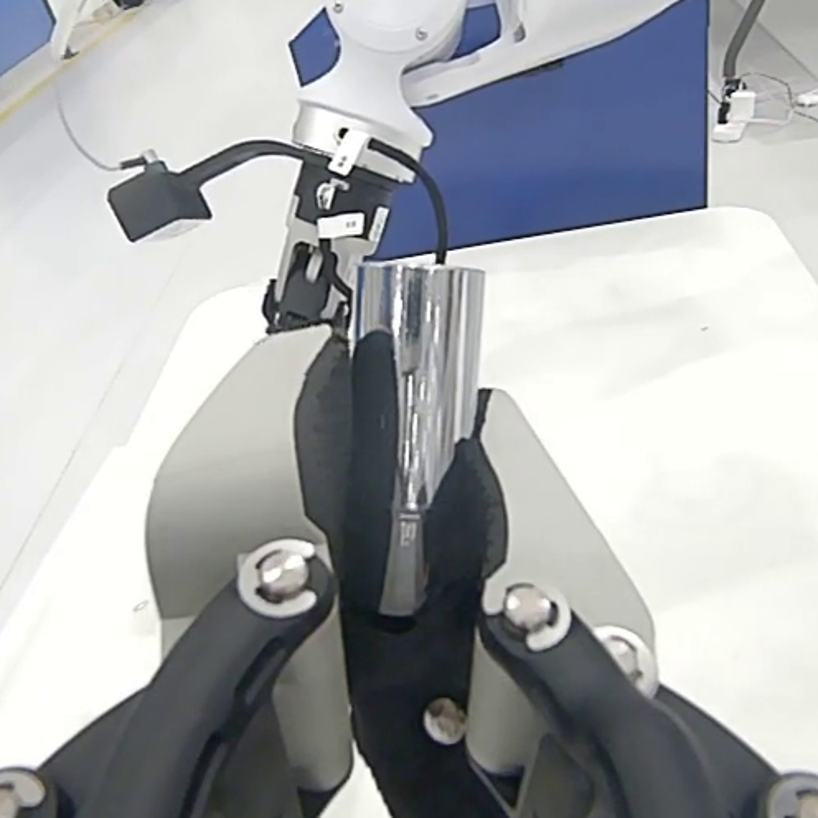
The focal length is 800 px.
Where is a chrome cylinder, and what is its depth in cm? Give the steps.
Pixel: (419, 315)
Edges: (400, 614), (421, 263)
Size in pixels = √((421 − 400)² + (614 − 263)²) = 352 px
Physical size ≈ 5.2 cm
Depth = focal length × physical size / size in pixels = 800 × 5.2 / 352 = 11.8 cm
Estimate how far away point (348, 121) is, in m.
0.42
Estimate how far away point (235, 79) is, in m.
3.75
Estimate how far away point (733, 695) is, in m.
0.39
